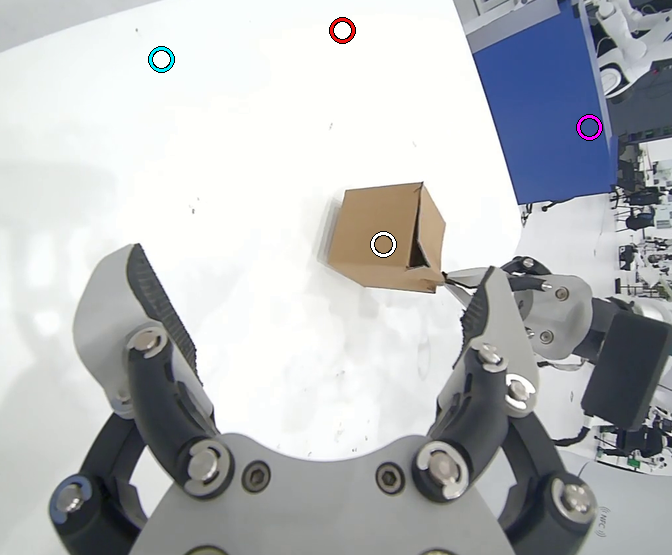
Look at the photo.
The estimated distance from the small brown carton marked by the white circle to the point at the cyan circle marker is 22.6 cm.
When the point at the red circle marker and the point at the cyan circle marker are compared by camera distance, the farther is the point at the red circle marker.
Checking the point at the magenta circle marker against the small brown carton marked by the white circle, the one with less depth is the small brown carton marked by the white circle.
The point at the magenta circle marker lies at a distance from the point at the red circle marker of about 101.9 cm.
